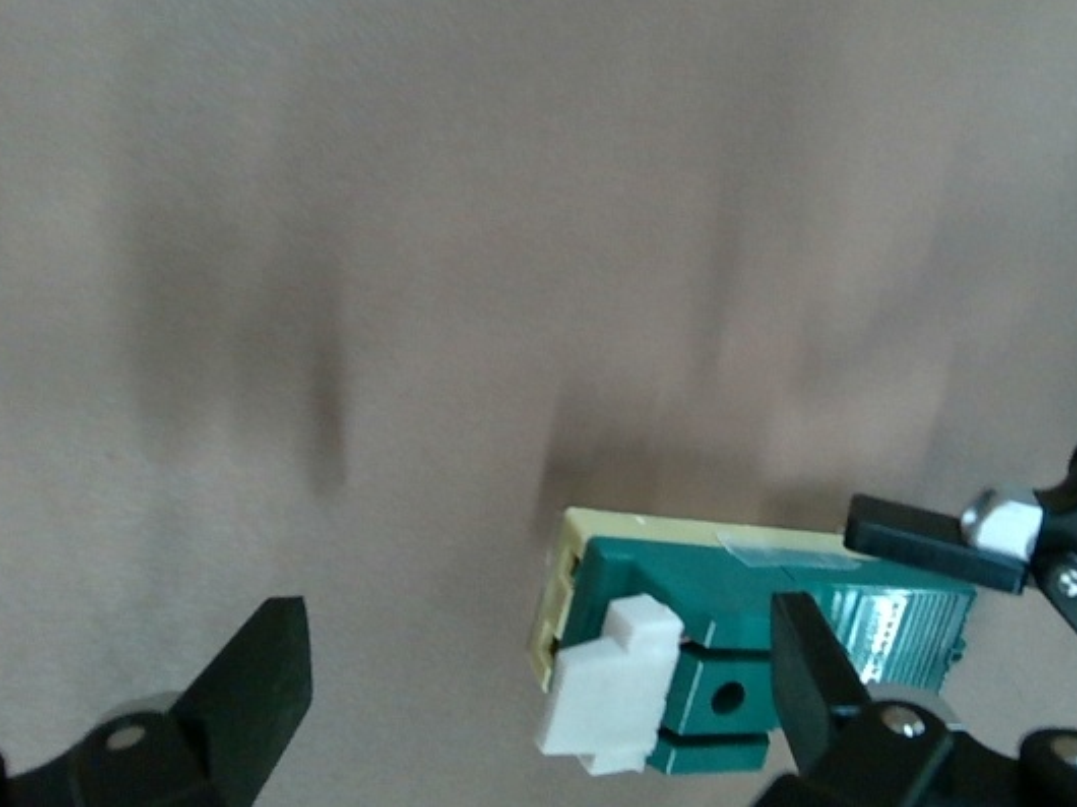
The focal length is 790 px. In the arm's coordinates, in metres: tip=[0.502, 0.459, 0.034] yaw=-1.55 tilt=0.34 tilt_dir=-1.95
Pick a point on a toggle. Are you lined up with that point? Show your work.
Toggle: pixel (610, 708)
Spot straight below the gripper: (501, 524)
Gap right in the image: about 0.013 m
Gap up in the image: about -0.022 m
Image right, in the arm's axes = (cos(yaw), sin(yaw)) = (cos(-1.55), sin(-1.55)) = (0.021, -1.000)
Image up, in the arm's axes = (-sin(yaw), cos(yaw)) = (1.000, 0.021)
Move = gap right * image right + gap up * image up = 0.013 * (0.021, -1.000) + (-0.022) * (1.000, 0.021) = (-0.022, -0.013) m
New position = tip + move = (0.502, 0.459) + (-0.022, -0.013) = (0.480, 0.446) m
Length of the move = sqrt((-0.022)^2 + (-0.013)^2) = 0.026 m
Lined up (within 0.02 m)? 0.026 >= 0.02, so no
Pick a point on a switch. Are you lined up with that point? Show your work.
Switch: pixel (720, 625)
Spot straight below the gripper: (501, 524)
Gap right in the image: about 0.039 m
Gap up in the image: about -0.010 m
Image right, in the arm's axes = (cos(yaw), sin(yaw)) = (cos(-1.55), sin(-1.55)) = (0.021, -1.000)
Image up, in the arm's axes = (-sin(yaw), cos(yaw)) = (1.000, 0.021)
Move = gap right * image right + gap up * image up = 0.039 * (0.021, -1.000) + (-0.010) * (1.000, 0.021) = (-0.009, -0.039) m
New position = tip + move = (0.502, 0.459) + (-0.009, -0.039) = (0.493, 0.420) m
Length of the move = sqrt((-0.009)^2 + (-0.039)^2) = 0.040 m
Lined up (within 0.02 m)? 0.040 >= 0.02, so no
